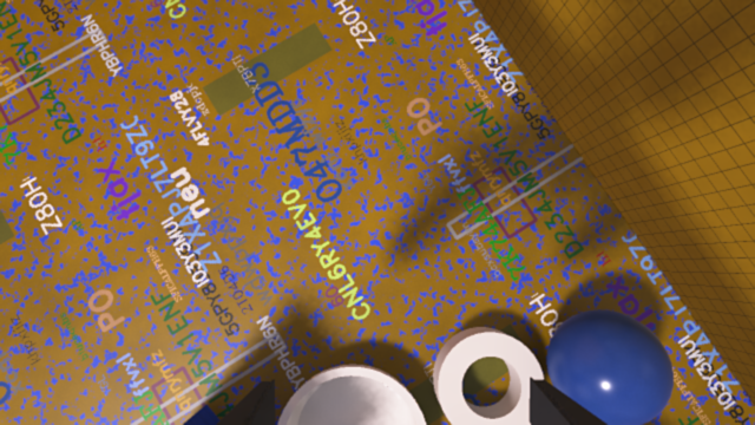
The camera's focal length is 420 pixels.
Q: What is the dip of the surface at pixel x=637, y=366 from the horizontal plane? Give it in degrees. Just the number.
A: 12
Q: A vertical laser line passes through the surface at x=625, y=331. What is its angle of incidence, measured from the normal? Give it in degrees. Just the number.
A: 48
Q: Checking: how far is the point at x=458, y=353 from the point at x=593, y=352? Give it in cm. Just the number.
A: 7
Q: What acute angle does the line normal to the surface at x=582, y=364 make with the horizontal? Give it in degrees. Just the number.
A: 40
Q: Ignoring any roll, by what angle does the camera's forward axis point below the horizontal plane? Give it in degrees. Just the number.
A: 83
